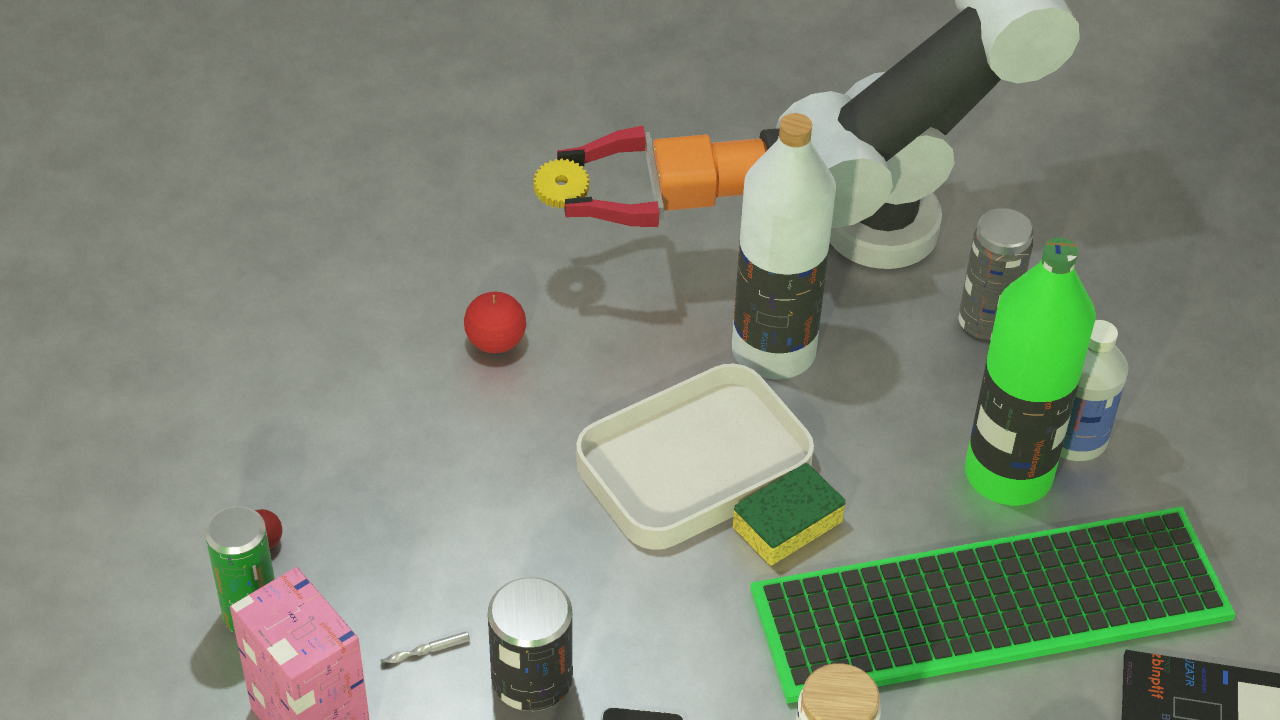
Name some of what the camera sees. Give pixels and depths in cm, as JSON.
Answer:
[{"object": "tray", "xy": [690, 454], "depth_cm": 215.4}, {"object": "bottle", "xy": [1096, 396], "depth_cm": 208.9}]

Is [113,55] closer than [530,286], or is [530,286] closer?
[530,286]

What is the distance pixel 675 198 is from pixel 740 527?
0.347 meters

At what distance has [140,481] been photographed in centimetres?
212.2

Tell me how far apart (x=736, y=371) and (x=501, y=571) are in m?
0.330

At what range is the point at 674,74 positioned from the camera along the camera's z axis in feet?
8.328

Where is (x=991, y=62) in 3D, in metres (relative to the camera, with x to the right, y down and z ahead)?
(0.348, -0.295, 2.153)

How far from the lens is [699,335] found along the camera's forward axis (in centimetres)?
226.5

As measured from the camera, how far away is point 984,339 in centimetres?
226.9

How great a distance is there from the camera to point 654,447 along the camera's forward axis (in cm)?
215.9

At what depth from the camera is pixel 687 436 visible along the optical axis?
7.118 feet

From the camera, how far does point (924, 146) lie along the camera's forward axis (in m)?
2.217

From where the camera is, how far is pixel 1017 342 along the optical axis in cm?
196.4

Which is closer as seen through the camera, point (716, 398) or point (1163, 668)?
point (1163, 668)

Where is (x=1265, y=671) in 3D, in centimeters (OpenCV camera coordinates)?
(57.2, 28.5, 198.8)

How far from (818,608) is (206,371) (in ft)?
2.219

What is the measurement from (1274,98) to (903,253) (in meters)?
0.542

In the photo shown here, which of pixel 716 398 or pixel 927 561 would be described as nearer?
pixel 927 561
